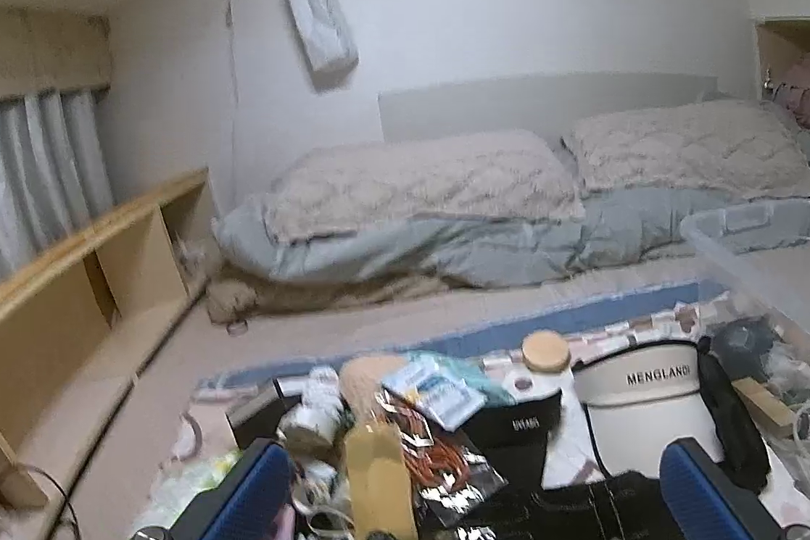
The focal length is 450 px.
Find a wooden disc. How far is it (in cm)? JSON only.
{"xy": [545, 350], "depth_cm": 59.8}
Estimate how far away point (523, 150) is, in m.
0.94
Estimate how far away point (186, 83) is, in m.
1.00
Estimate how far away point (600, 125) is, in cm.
106.2
